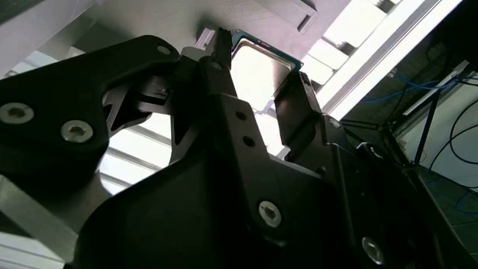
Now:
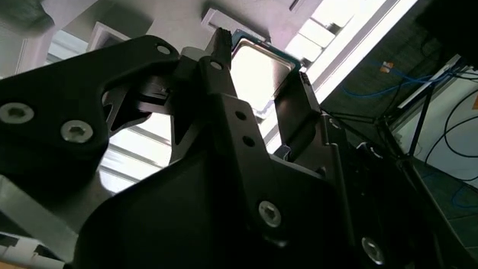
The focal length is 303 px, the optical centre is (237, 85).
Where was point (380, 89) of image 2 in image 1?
[384, 95]
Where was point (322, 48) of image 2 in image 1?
[334, 70]
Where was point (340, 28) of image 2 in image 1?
[355, 49]
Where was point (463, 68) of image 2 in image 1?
[470, 74]
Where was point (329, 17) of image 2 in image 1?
[342, 36]
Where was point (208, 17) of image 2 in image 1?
[204, 38]
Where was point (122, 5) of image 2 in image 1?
[104, 24]
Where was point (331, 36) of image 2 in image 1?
[344, 57]
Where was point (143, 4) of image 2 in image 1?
[129, 23]
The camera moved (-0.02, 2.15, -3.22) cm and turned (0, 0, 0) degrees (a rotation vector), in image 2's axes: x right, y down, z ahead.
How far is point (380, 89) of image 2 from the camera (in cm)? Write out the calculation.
Match in image 1: (384, 95)
Lens distortion: small
With the camera's turn undone = (384, 95) rotated by (0, 0, 0) degrees = (384, 95)
Parallax in y = 95 - 89 = 6 px, too small to triangulate
Depth by eye: about 132.6 cm
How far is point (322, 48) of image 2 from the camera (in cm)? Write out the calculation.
Match in image 1: (334, 70)
Lens distortion: small
With the camera's turn undone = (334, 70) rotated by (0, 0, 0) degrees = (334, 70)
Parallax in y = 70 - 48 = 22 px
Pixels from centre = 70 - 85 = -15 px
Depth = (focal length * move down - pixels from centre * move ahead) / parallax = (303 * 2.15 - (-15) * (-3.22)) / 22 = (651.45 - 48.3) / 22 = 603.15 / 22 = 27.4 cm
